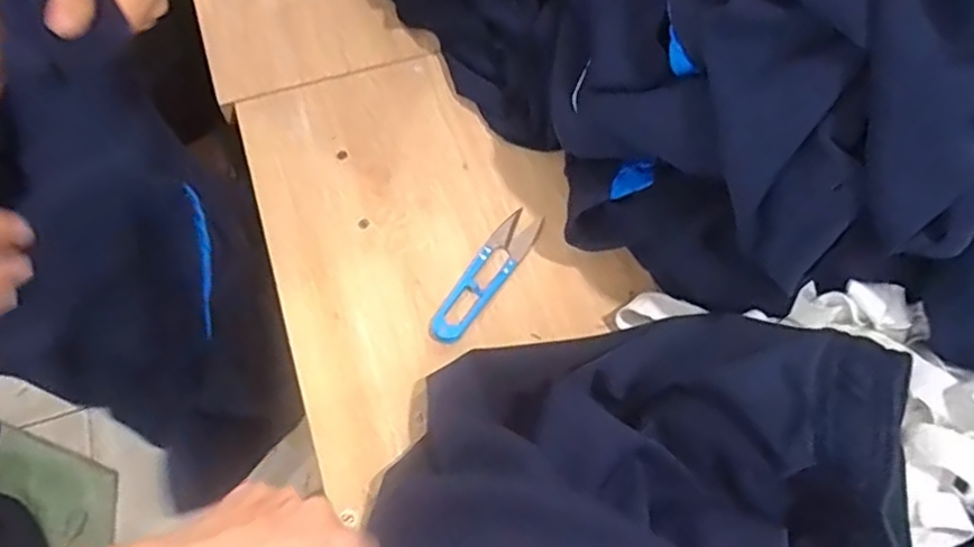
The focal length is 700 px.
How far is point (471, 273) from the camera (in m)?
0.499
